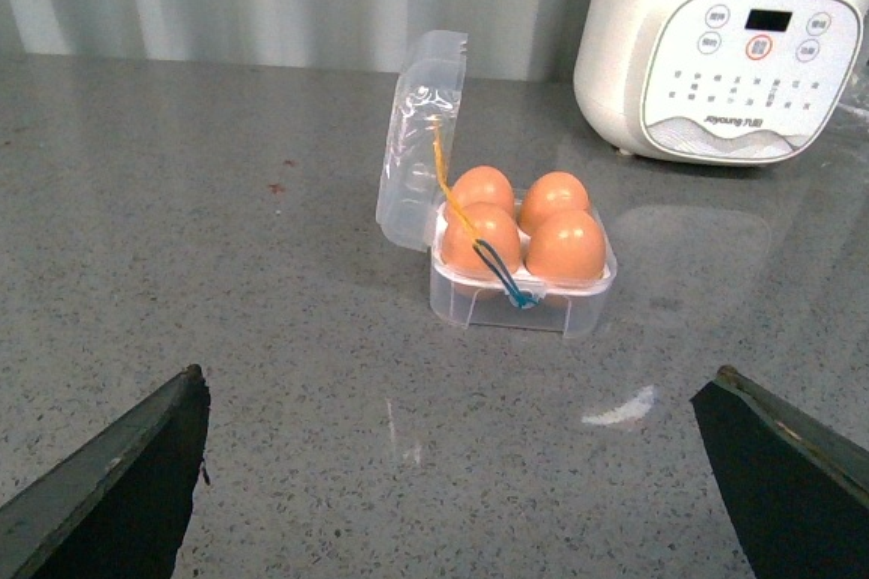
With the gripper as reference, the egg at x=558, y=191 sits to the right.
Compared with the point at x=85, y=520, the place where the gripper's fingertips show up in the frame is higher.
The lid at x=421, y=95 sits 24 cm from the gripper's fingertips.
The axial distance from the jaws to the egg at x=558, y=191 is 24 cm.
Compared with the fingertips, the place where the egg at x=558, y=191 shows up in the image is higher.
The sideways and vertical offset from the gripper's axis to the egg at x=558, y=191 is 8 cm to the right and 7 cm down.
